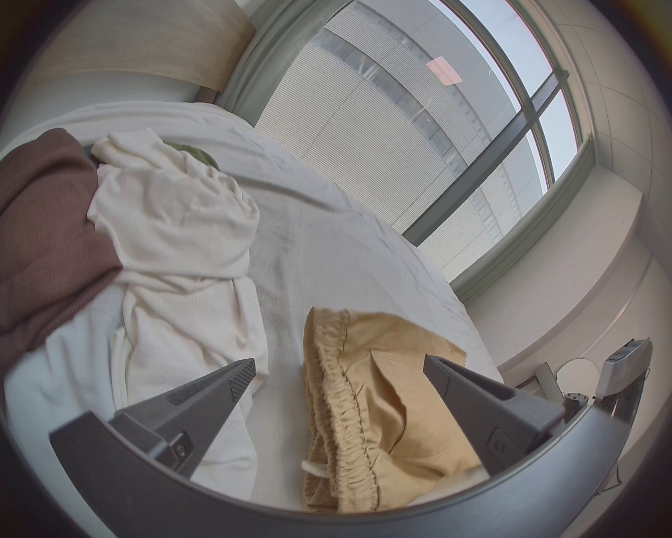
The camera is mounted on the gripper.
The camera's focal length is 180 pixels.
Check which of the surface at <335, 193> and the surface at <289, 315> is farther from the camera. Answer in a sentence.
Given the surface at <335, 193> and the surface at <289, 315>, the farther one from the lens is the surface at <335, 193>.
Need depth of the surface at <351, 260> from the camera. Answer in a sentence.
Relative to the camera, the surface at <351, 260> sits at a depth of 38.4 centimeters.
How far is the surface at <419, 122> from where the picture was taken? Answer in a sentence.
From the viewpoint of this photo, the surface at <419, 122> is 91.7 centimeters away.
